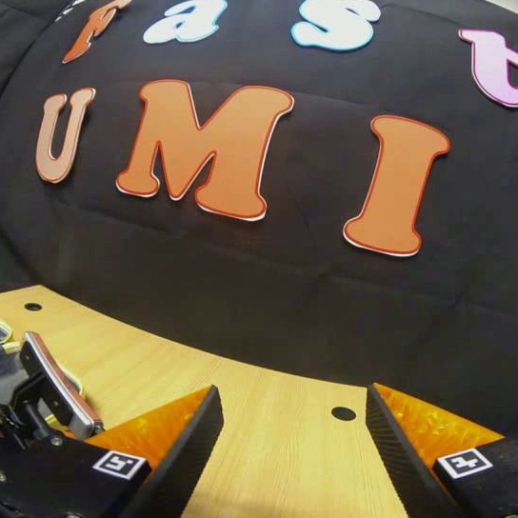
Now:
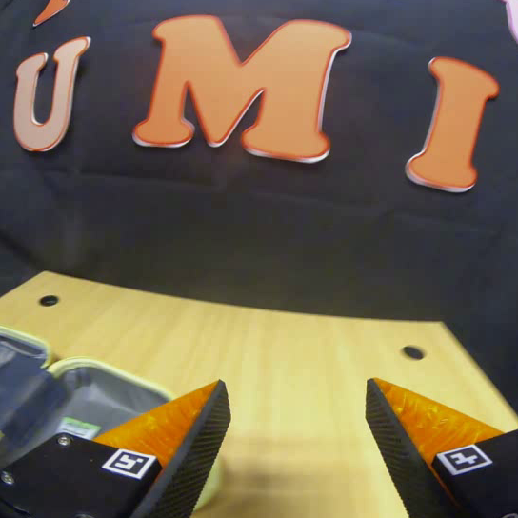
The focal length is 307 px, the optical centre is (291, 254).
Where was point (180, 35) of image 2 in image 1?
[158, 98]
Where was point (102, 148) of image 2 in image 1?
[94, 188]
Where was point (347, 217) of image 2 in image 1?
[282, 274]
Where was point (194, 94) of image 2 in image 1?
[162, 153]
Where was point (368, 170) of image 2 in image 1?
[303, 230]
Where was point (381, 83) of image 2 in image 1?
[321, 146]
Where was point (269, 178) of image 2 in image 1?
[217, 232]
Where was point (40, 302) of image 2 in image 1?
[26, 306]
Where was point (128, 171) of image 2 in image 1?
[111, 212]
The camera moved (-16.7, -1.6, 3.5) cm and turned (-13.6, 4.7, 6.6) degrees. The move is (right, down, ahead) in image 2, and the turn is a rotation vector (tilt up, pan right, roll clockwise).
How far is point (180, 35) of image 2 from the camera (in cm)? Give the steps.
In image 1: (158, 98)
Lens distortion: too large to triangulate
Depth ≈ 37.4 cm
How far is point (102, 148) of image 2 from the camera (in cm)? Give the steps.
In image 1: (94, 188)
Lens distortion: too large to triangulate
Depth ≈ 47.6 cm
